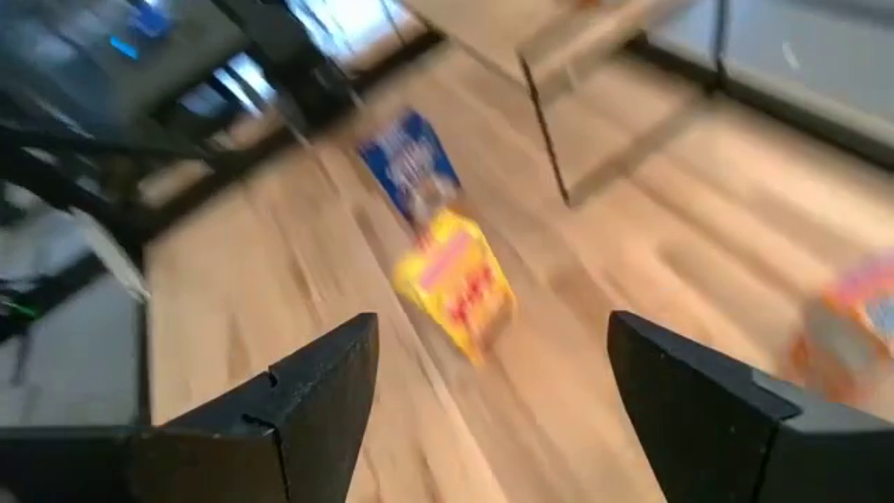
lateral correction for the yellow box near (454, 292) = left
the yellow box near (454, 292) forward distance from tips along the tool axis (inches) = 8.8
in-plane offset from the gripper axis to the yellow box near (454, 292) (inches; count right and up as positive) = (-0.5, -3.8)
